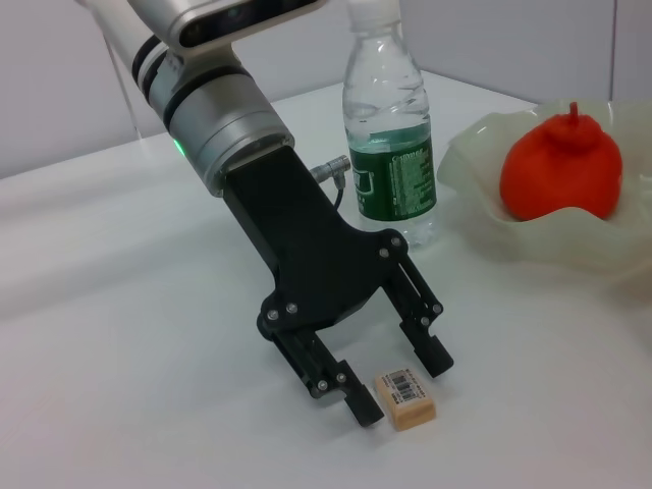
Give me the depth of the object near [480, 153]. Measure in cm. 49.1 centimeters
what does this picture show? a robot arm with a black two-fingered gripper is reaching toward a small tan block on a white table, with a bottle and a bowl nearby.
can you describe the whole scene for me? a silver and black robot arm comes in from the upper left, with its gripper open near a small tan block that has a barcode on it. behind it stands a clear plastic bottle with a green label, and to the right is a pale wavy-edged bowl holding something round and red. everything sits on a white surface in front of pale walls.
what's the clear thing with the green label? it's a plastic bottle.
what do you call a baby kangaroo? a joey
Does the object near [403, 397] fit in 1.2 centimeters of space side to side? No
Camera-to-bottle near [391, 142] range? Measure in cm. 41.2 centimeters
